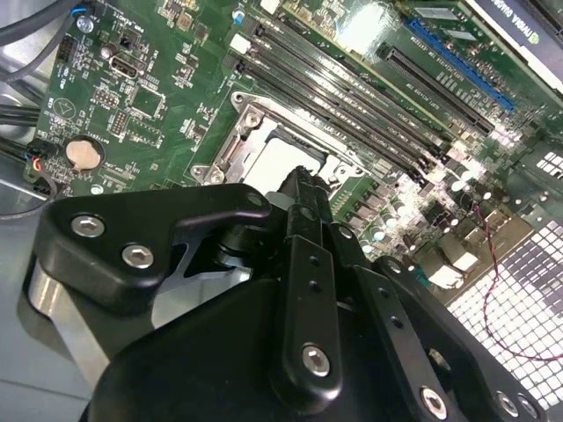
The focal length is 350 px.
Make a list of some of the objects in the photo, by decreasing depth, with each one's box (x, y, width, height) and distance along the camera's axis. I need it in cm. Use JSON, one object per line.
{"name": "green motherboard", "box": [36, 0, 527, 258], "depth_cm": 21.6}
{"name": "black cable", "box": [0, 170, 58, 52], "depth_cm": 21.5}
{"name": "black cable", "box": [0, 115, 38, 12], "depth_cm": 21.3}
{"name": "black cable", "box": [0, 104, 40, 15], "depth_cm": 21.3}
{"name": "black cable", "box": [8, 80, 35, 26], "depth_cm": 20.9}
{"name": "black cable", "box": [0, 15, 75, 68], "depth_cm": 14.8}

